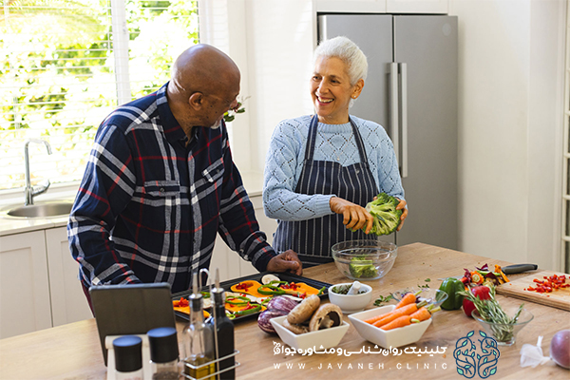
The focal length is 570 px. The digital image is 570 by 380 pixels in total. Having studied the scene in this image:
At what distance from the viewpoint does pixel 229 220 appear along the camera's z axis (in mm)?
2037

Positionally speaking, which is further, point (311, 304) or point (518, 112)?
point (518, 112)

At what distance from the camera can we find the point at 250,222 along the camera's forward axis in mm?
2037

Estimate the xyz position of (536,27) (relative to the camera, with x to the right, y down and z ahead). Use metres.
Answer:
(1.46, -0.95, 3.30)

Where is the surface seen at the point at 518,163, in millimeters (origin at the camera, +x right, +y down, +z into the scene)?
(1425, -160, 3475)

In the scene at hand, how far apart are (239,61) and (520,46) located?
177 cm

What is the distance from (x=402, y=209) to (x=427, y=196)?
1.66 m

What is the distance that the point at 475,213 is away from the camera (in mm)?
3785

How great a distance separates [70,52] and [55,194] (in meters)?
0.85

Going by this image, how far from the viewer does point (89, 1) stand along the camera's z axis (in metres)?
3.39

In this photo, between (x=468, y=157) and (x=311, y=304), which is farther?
(x=468, y=157)

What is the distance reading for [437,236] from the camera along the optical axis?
380 centimetres

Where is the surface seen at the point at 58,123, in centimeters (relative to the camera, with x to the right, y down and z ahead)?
(-135, -39, 340)

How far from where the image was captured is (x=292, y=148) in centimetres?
221

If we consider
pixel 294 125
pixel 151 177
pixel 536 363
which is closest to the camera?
pixel 536 363

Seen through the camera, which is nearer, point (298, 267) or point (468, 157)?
point (298, 267)

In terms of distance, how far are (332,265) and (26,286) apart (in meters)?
1.52

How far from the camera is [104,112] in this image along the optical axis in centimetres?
352

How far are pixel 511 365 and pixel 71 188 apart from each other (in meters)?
2.88

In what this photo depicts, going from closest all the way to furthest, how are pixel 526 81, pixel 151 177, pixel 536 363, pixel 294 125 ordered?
pixel 536 363, pixel 151 177, pixel 294 125, pixel 526 81

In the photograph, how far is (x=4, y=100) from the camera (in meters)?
3.21

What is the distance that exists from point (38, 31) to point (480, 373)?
3009mm

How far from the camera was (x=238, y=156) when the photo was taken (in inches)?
156
